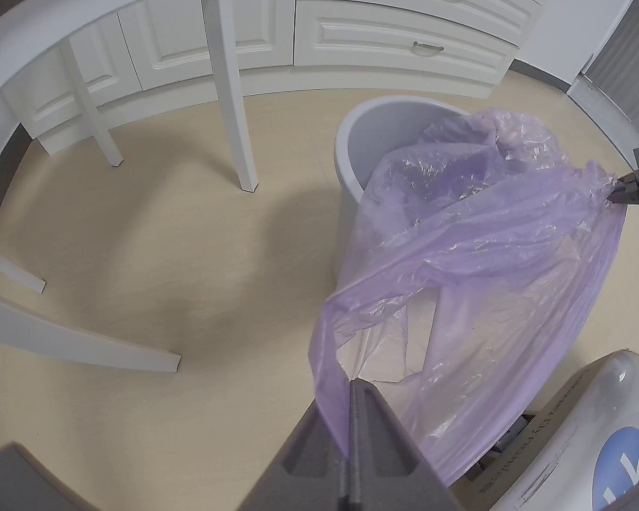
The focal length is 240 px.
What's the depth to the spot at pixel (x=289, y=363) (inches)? 13.0 in
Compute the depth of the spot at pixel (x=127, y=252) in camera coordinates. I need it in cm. 38.9 cm
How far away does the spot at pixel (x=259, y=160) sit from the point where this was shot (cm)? 50.0 cm
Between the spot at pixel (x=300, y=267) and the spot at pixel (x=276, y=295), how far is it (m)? 0.059 m
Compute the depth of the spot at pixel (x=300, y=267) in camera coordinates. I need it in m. 0.395 m
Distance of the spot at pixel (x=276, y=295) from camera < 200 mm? no
